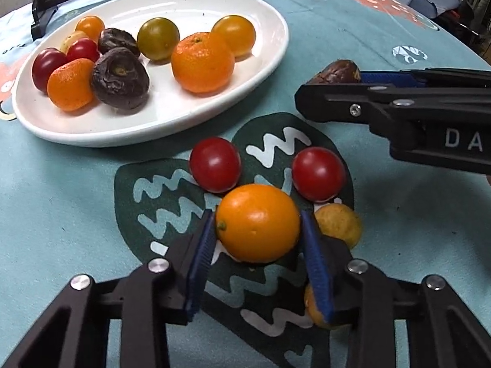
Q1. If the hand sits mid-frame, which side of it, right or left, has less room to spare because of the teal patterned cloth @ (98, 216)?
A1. Left.

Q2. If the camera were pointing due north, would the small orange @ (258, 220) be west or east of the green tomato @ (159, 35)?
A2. East.

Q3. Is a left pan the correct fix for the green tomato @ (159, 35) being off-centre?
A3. Yes.

